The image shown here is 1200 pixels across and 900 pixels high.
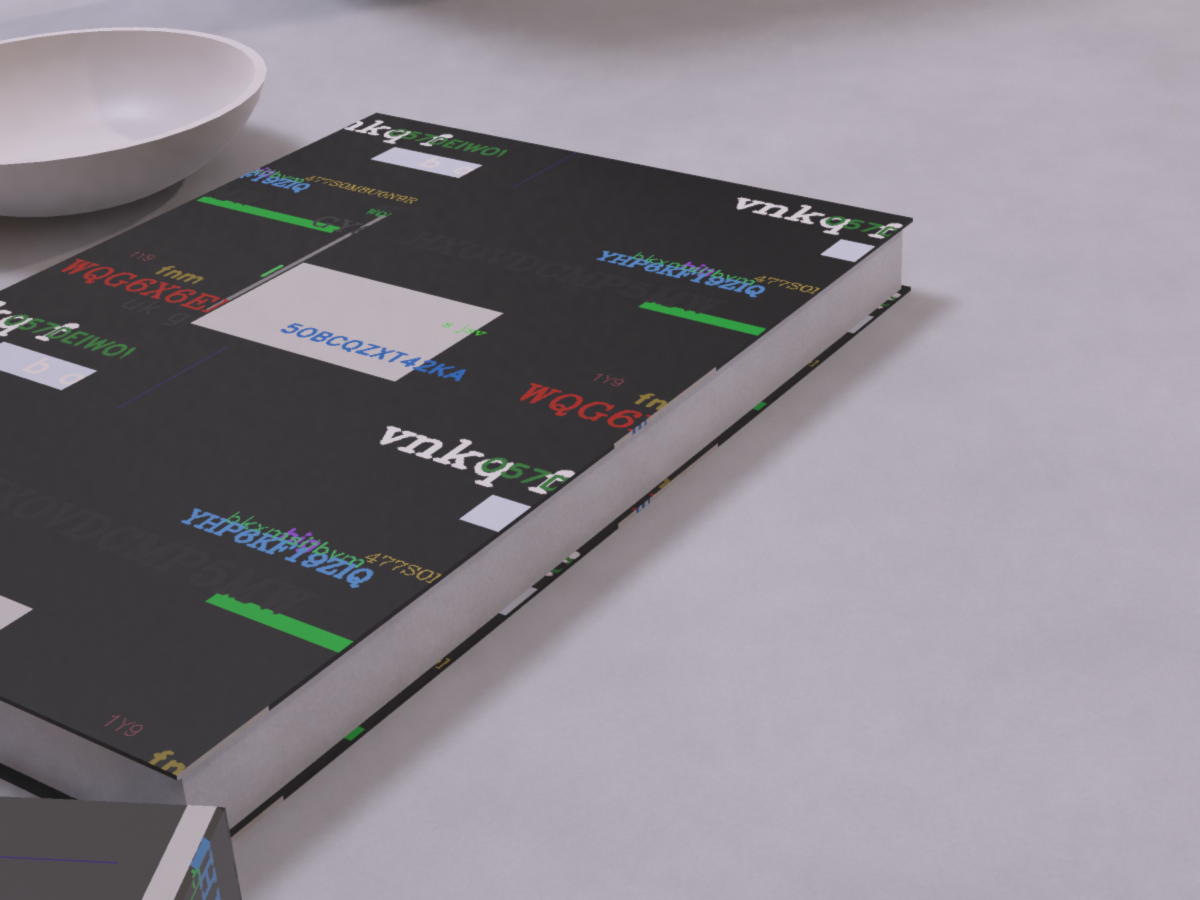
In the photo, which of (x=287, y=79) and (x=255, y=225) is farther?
(x=287, y=79)

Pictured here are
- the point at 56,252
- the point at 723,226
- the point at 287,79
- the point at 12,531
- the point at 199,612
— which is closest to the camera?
the point at 199,612

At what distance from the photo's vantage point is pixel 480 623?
346 millimetres

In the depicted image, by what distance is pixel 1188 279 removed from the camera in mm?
460

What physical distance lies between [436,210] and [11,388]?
0.116m

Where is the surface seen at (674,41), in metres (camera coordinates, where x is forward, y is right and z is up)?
(0.637, 0.024, 0.131)

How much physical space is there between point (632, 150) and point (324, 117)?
0.326 feet

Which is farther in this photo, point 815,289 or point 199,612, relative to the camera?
point 815,289

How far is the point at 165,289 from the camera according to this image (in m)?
0.439

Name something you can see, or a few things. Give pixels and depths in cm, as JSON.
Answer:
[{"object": "book", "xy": [365, 434], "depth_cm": 37.5}]

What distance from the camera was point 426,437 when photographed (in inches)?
14.66

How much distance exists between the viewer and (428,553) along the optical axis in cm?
33.6

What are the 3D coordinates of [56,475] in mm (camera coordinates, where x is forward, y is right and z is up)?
(367, -101, -5)

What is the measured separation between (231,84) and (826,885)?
35.2 cm

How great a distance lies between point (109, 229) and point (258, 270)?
0.093 meters

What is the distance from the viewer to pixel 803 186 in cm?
52.2

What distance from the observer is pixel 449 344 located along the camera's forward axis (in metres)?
0.407

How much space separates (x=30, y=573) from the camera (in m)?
0.337
